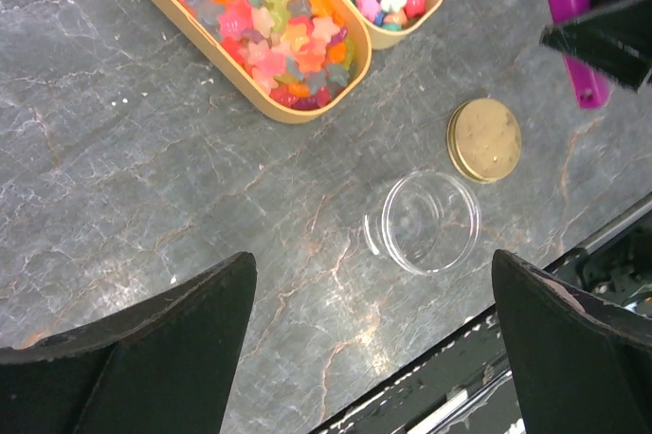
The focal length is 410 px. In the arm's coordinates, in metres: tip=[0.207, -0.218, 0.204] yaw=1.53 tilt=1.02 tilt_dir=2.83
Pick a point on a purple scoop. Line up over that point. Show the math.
Purple scoop: pixel (570, 8)
Going straight down, the gripper lands at: (277, 249)
Error right in the picture ≈ 0.176 m
Error up in the picture ≈ 0.169 m
Picture right, in the arm's axes = (cos(yaw), sin(yaw)) = (cos(1.53), sin(1.53)) = (0.041, 0.999)
Picture up, in the arm's axes = (-sin(yaw), cos(yaw)) = (-0.999, 0.041)
Move = error right · picture right + error up · picture up = 0.176 · (0.041, 0.999) + 0.169 · (-0.999, 0.041) = (-0.162, 0.183) m
Goal = tip + move = (0.207, -0.218) + (-0.162, 0.183) = (0.045, -0.035) m
Length of the move = √((-0.162)² + 0.183²) = 0.244 m
Lined up already (within 0.02 m)? 0.244 ≥ 0.02, so no
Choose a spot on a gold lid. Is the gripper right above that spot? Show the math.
Gold lid: pixel (483, 125)
Going straight down, the gripper lands at: (277, 249)
Error right in the picture ≈ 0.195 m
Error up in the picture ≈ 0.119 m
Picture right, in the arm's axes = (cos(yaw), sin(yaw)) = (cos(1.53), sin(1.53)) = (0.041, 0.999)
Picture up, in the arm's axes = (-sin(yaw), cos(yaw)) = (-0.999, 0.041)
Move = error right · picture right + error up · picture up = 0.195 · (0.041, 0.999) + 0.119 · (-0.999, 0.041) = (-0.111, 0.200) m
Goal = tip + move = (0.207, -0.218) + (-0.111, 0.200) = (0.096, -0.018) m
Length of the move = √((-0.111)² + 0.200²) = 0.229 m
Lined up (within 0.02 m)? 0.229 ≥ 0.02, so no
